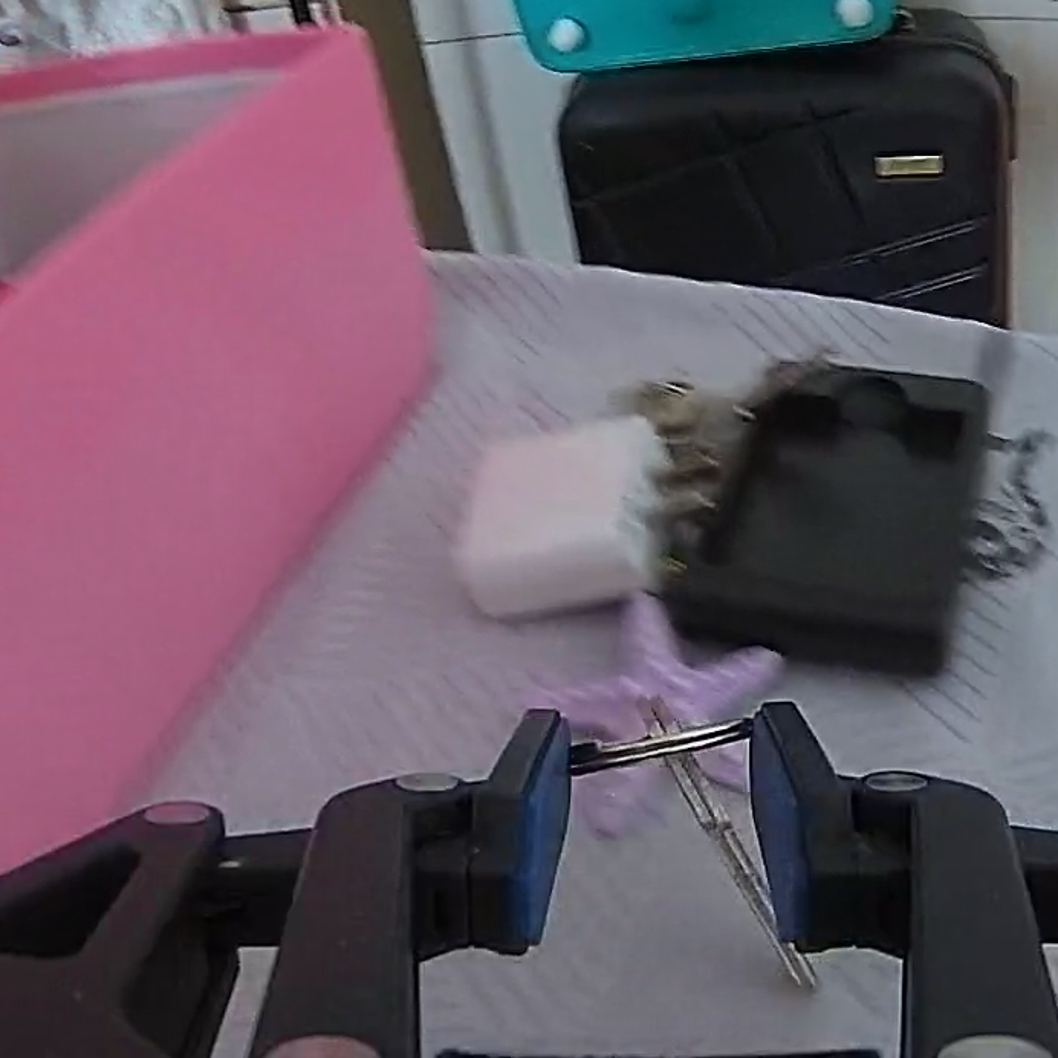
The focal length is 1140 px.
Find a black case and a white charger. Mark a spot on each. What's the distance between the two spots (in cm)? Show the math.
Black case: pixel (847, 532), depth: about 26.1 cm
White charger: pixel (557, 525), depth: about 25.7 cm
Difference in the image plane: about 6.7 cm
Depth difference = 26.1 - 25.7 = 0.4 cm
Straight-line distance = sqrt(difference in the image plane^2 + depth difference^2) = sqrt(6.7^2 + 0.4^2) = 6.7 cm
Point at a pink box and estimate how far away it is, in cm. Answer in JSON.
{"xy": [29, 494], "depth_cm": 20.0}
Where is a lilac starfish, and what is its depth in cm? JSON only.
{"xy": [671, 678], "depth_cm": 24.0}
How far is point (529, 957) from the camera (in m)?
0.203
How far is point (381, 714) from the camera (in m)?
0.251
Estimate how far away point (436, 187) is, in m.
1.281
